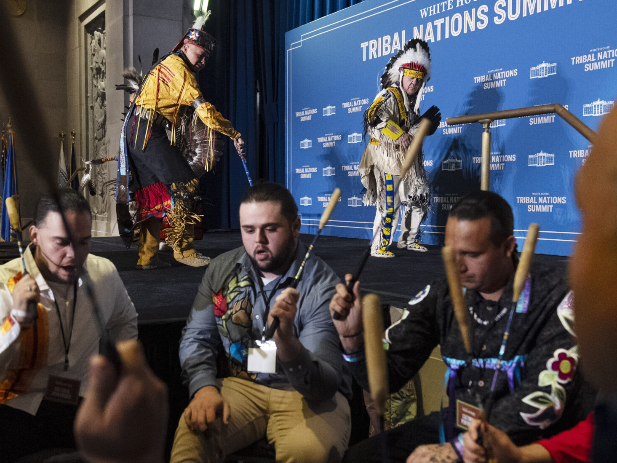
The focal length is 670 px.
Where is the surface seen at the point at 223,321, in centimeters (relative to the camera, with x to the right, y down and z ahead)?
(-33, 35, 261)

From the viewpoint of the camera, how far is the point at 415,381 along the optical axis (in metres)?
2.84

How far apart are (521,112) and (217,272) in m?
2.05

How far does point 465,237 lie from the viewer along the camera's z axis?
2.04 meters

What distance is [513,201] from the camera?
18.1 ft

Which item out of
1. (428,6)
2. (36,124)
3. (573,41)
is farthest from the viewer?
(428,6)

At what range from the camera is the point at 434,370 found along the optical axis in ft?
9.17

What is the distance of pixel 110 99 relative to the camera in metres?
9.21

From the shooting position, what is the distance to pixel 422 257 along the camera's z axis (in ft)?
18.2

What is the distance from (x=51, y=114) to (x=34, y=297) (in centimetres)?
1016

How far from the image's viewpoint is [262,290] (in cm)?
258

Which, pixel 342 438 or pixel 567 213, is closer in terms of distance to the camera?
pixel 342 438

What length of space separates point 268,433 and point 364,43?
555 cm

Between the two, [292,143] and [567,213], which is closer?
[567,213]

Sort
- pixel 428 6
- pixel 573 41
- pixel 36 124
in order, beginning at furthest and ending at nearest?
1. pixel 428 6
2. pixel 573 41
3. pixel 36 124

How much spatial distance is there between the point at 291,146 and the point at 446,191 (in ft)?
9.17

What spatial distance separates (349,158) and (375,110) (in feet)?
4.17

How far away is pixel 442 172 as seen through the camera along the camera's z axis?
6342 millimetres

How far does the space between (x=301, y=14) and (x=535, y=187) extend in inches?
180

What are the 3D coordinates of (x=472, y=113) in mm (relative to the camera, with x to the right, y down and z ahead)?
(1406, -1004, 5803)

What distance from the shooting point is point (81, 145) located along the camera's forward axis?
1097 cm

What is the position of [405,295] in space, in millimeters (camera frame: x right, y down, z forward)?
(510, 339, 3496)

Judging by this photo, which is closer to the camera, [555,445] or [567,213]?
[555,445]
